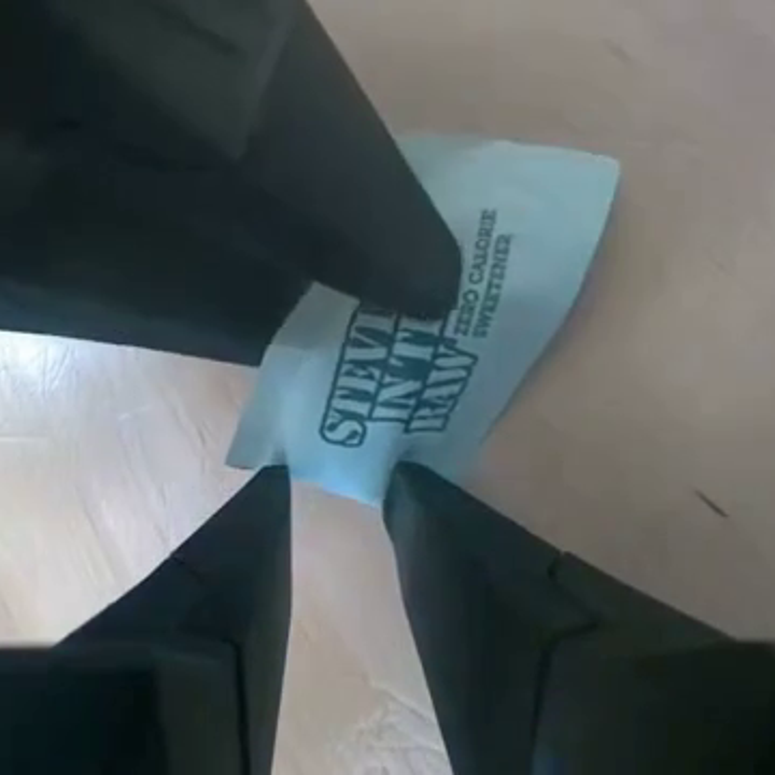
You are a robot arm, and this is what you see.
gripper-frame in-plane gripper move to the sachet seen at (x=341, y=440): 3mm left, 13mm up
